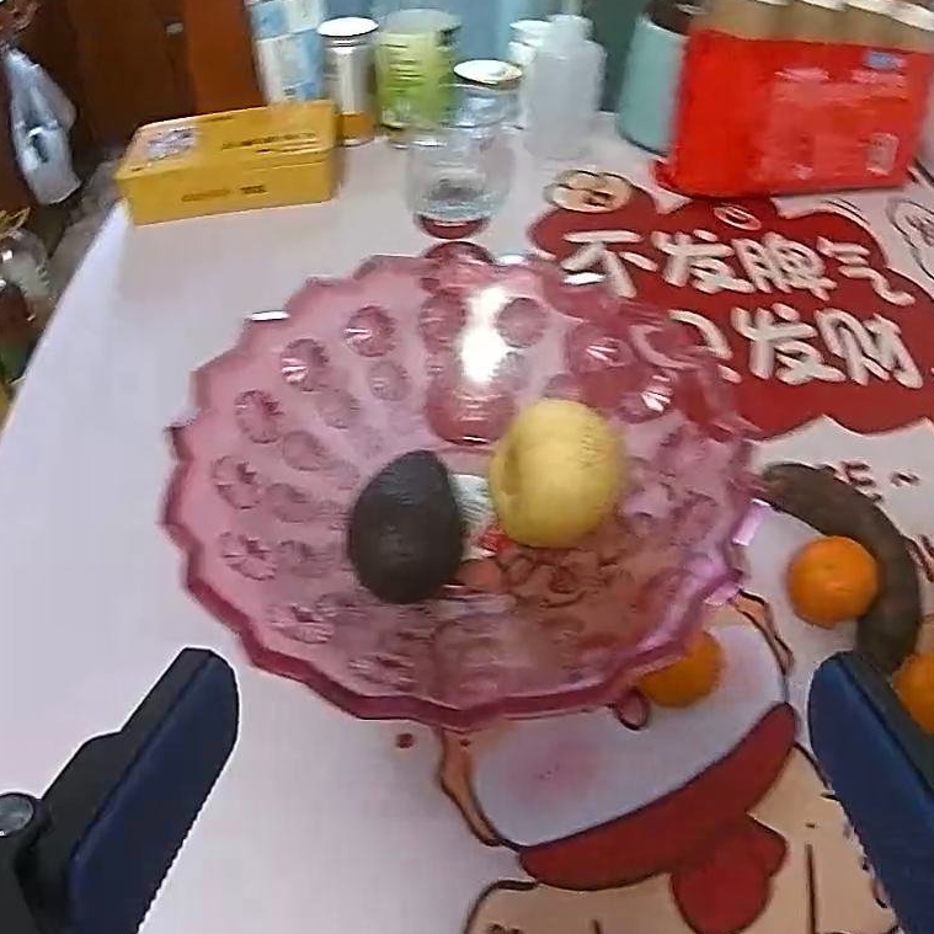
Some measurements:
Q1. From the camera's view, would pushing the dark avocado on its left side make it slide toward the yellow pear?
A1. yes

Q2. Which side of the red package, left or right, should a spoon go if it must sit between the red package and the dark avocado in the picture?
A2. left

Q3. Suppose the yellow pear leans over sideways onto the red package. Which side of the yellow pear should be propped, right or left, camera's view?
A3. right

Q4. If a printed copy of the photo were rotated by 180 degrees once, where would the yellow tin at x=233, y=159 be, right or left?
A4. right

